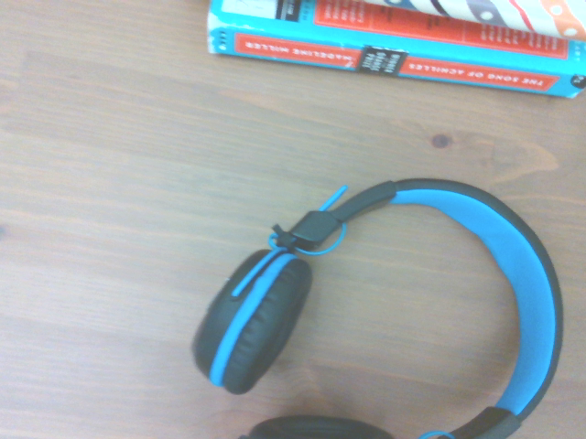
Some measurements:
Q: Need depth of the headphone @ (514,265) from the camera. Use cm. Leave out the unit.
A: 30.3
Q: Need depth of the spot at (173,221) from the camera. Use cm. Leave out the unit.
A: 30.6
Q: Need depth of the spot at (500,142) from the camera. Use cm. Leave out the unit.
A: 32.6
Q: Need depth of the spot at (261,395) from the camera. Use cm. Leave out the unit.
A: 29.7
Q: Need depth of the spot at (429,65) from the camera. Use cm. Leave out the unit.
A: 31.0
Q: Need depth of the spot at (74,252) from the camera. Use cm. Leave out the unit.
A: 30.0
